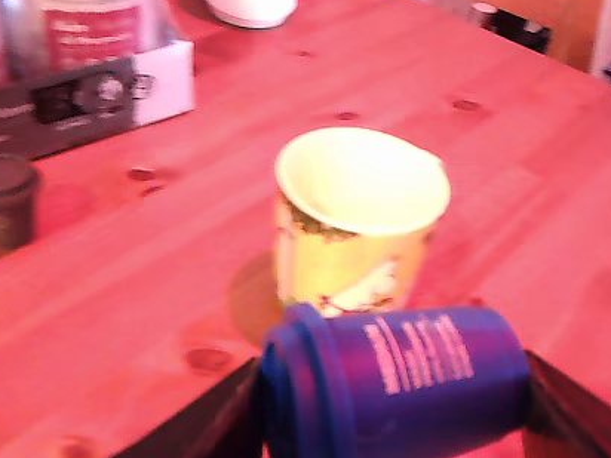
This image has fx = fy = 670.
Prompt: What is the depth value of the blue-purple coffee capsule at [396, 400]?
Response: The camera is 10.7 cm from the blue-purple coffee capsule at [396, 400].

Prompt: camera to the spot at [368, 280] distance pls
Response: Maybe 30.8 cm.

Prompt: Is the distance from the camera to the spot at [447, 61] greater than the distance to the spot at [55, 218]?
Response: Yep.

Prompt: Straight-line distance, the blue-purple coffee capsule at [396, 400] to the spot at [447, 61]?
Response: I'd say 53.9 cm.

